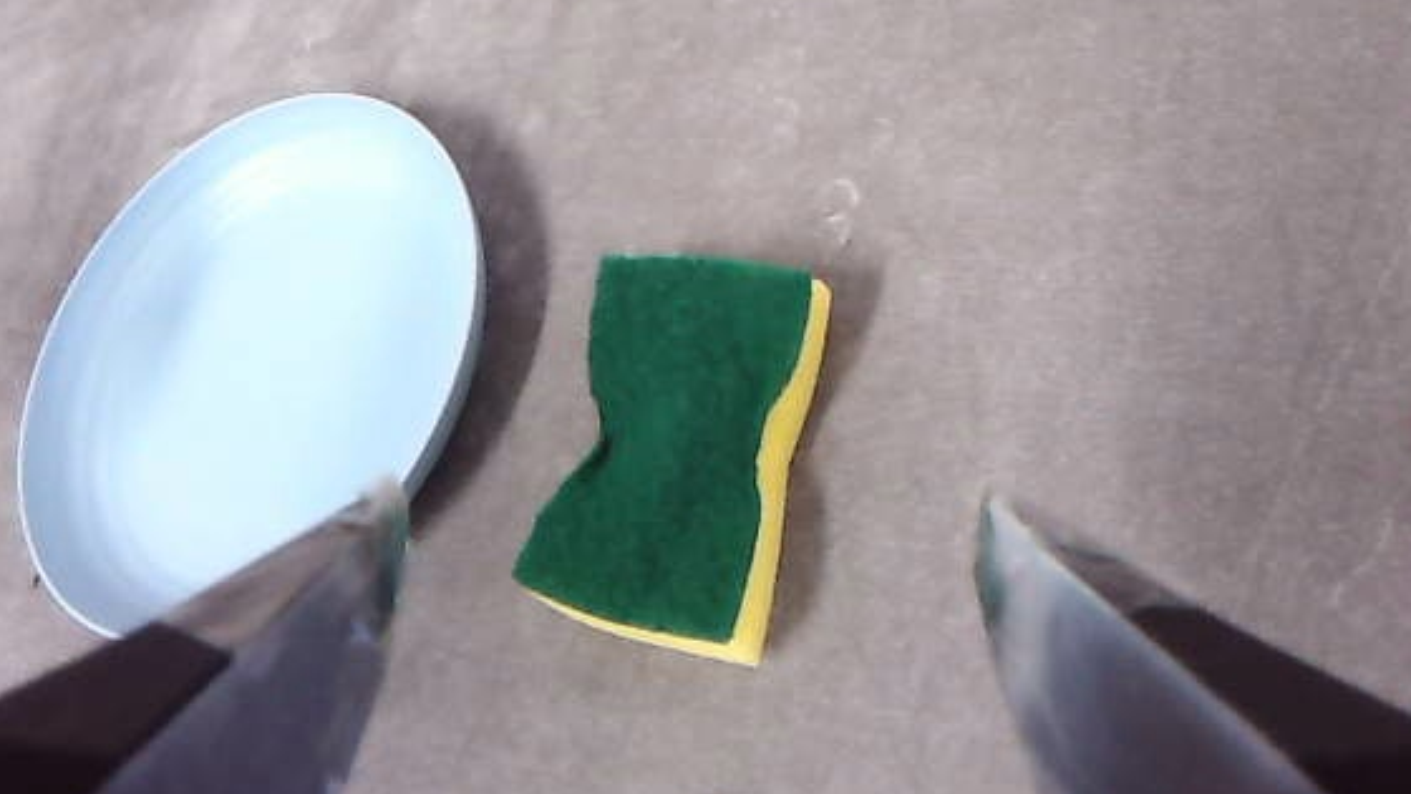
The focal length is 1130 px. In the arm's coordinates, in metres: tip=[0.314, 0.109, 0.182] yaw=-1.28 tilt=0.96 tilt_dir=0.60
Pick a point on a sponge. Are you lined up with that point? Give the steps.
Sponge: pixel (653, 545)
Going straight down, the gripper lands at: (974, 744)
Gap right in the picture ≈ -0.070 m
Gap up in the picture ≈ 0.046 m
Picture right, in the arm's axes = (cos(yaw), sin(yaw)) = (cos(-1.28), sin(-1.28)) = (0.287, -0.958)
Picture up, in the arm's axes = (-sin(yaw), cos(yaw)) = (0.958, 0.287)
Move = gap right * picture right + gap up * picture up = -0.070 * (0.287, -0.958) + 0.046 * (0.958, 0.287) = (0.024, 0.080) m
Goal = tip + move = (0.314, 0.109) + (0.024, 0.080) = (0.338, 0.189) m
Distance to move = sqrt(0.024^2 + 0.080^2) = 0.084 m
Lined up (within 0.02 m)? 0.084 >= 0.02, so no
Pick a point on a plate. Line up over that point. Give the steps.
Plate: pixel (260, 344)
Going straight down, the gripper lands at: (974, 744)
Gap right in the picture ≈ -0.244 m
Gap up in the picture ≈ 0.150 m
Picture right, in the arm's axes = (cos(yaw), sin(yaw)) = (cos(-1.28), sin(-1.28)) = (0.287, -0.958)
Picture up, in the arm's axes = (-sin(yaw), cos(yaw)) = (0.958, 0.287)
Move = gap right * picture right + gap up * picture up = -0.244 * (0.287, -0.958) + 0.150 * (0.958, 0.287) = (0.074, 0.277) m
Goal = tip + move = (0.314, 0.109) + (0.074, 0.277) = (0.388, 0.386) m
Distance to move = sqrt(0.074^2 + 0.277^2) = 0.287 m
Lined up already (within 0.02 m)? 0.287 >= 0.02, so no
